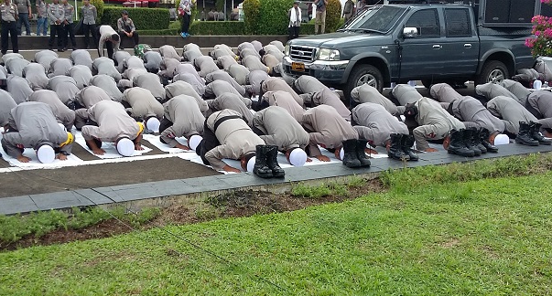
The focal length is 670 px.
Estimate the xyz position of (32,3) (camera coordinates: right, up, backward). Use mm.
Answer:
(-14422, 8594, -39505)

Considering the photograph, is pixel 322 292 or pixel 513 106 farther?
pixel 513 106

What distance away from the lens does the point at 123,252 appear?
5.28m

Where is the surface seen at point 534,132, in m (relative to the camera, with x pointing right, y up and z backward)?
(3.87, 0.24, -10.20)

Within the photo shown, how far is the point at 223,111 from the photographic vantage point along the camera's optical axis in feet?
29.0

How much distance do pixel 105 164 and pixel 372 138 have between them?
3700 mm

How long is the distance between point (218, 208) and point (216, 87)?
589 cm

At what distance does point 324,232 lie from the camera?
5.83 meters

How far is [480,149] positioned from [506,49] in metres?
6.87

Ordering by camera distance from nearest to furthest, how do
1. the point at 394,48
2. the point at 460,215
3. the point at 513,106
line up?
the point at 460,215 → the point at 513,106 → the point at 394,48

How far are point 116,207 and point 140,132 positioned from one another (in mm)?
3201

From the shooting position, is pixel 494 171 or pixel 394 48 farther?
pixel 394 48

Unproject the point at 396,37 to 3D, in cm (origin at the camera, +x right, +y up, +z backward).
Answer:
(248, 229, -1390)

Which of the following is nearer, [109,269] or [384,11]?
[109,269]

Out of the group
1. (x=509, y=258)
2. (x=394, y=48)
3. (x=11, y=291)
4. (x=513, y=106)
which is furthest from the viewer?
(x=394, y=48)

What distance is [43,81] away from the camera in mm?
12709

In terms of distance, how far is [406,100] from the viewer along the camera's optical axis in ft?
38.9

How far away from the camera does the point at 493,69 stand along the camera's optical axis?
15.4 meters

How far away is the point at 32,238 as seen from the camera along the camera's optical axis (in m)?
5.58

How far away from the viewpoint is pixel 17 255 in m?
5.11

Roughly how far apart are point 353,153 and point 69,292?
464 centimetres

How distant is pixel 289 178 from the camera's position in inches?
299

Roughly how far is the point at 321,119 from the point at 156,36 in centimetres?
1734
